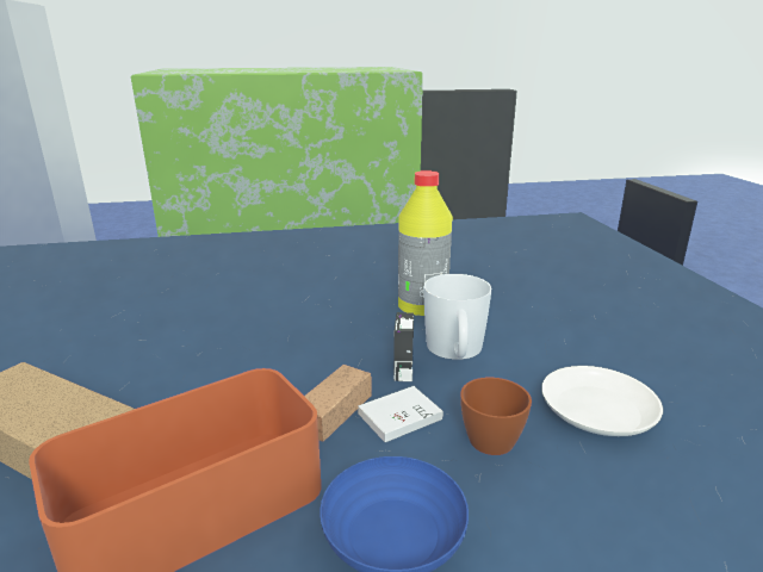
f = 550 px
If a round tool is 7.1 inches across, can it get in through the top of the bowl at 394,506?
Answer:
no
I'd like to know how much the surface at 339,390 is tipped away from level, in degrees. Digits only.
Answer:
1
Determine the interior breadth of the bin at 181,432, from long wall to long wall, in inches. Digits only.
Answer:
3.6
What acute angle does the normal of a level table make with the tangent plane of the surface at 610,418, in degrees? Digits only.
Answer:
90
